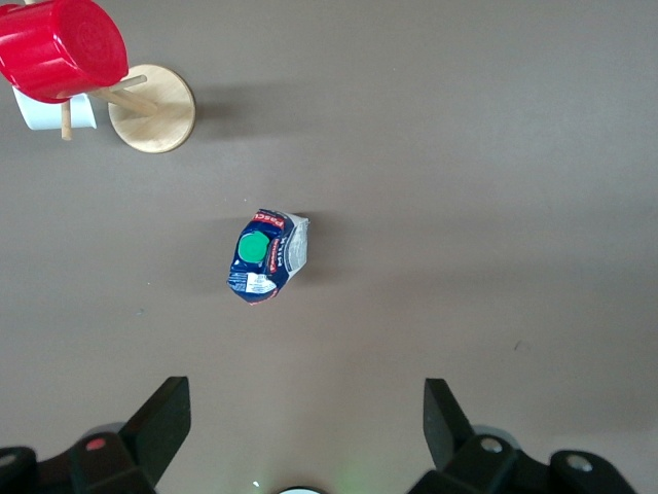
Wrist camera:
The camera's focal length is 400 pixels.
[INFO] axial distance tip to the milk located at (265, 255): 11.0 inches.
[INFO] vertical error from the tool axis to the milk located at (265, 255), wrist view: 1.3 inches up.
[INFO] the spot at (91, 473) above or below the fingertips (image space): Below.
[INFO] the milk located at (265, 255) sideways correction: 2.5 inches to the left.
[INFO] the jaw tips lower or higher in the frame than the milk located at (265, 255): Lower.
